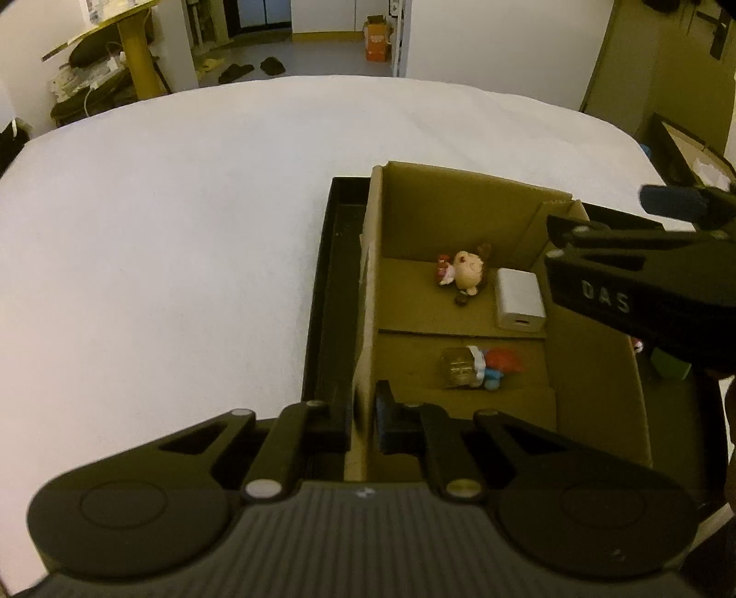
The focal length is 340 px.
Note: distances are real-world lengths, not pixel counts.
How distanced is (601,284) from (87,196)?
537 millimetres

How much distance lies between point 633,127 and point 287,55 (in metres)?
1.929

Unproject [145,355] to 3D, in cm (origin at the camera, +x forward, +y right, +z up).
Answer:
(22.8, -17.2, -3.7)

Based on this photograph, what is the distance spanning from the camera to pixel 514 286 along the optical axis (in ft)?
0.761

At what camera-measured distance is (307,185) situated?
13.04 inches

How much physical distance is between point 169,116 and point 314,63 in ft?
5.141

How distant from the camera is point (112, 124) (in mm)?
455

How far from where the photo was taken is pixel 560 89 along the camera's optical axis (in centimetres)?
113.3

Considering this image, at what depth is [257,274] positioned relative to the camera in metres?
0.270

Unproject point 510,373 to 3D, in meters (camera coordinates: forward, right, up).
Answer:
(0.214, 0.099, -0.044)

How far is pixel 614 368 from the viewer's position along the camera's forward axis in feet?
0.489

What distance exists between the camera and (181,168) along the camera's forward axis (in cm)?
35.5

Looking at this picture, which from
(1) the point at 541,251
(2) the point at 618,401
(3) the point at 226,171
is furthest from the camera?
(3) the point at 226,171

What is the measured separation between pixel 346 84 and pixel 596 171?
0.416 meters

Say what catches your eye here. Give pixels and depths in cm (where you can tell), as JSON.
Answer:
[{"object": "small green block", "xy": [669, 365]}, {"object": "blue-and-red figurine", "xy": [479, 367], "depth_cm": 20.4}, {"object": "cardboard box", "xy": [593, 367], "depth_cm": 16.9}, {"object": "white charger", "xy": [520, 298], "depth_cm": 22.6}, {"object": "white bed", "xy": [161, 229], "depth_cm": 29.8}, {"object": "brown-haired figurine", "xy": [465, 271], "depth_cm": 22.9}]

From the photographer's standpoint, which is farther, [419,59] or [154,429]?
[419,59]

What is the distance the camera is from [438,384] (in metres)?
0.214

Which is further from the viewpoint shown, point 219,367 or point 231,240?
point 231,240
